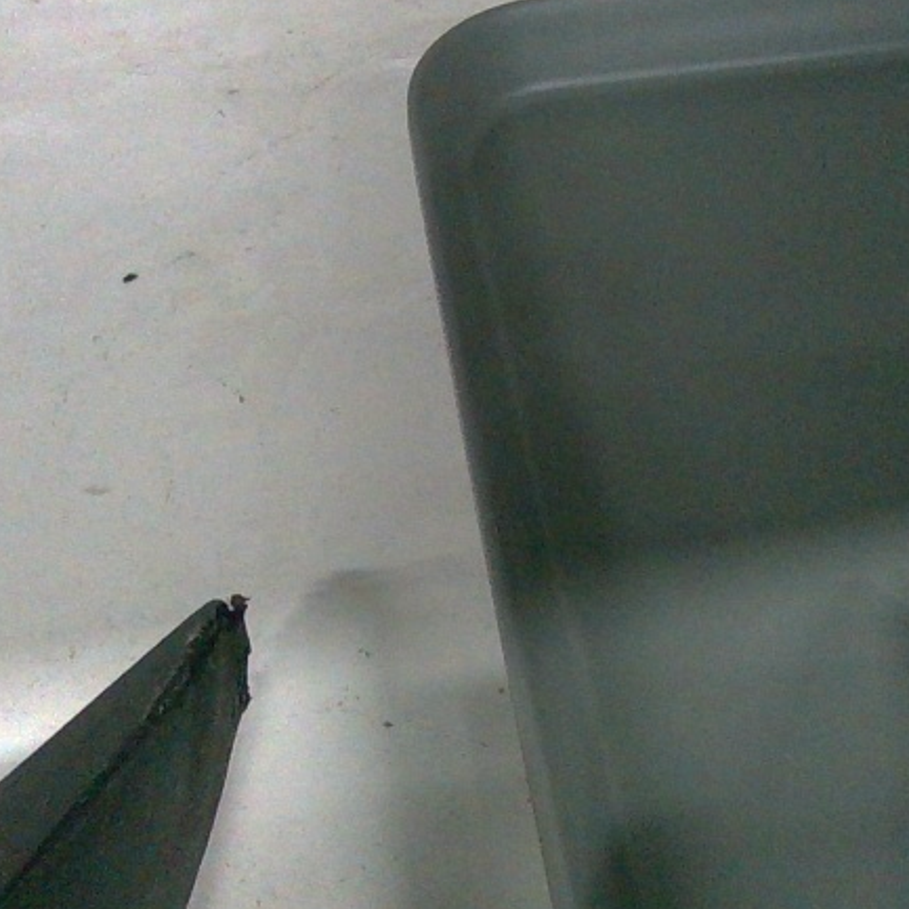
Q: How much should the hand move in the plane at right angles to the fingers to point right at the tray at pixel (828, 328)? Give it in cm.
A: Right by 4.3 cm, up by 1.5 cm.
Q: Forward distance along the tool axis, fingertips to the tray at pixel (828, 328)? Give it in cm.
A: 5.0 cm.
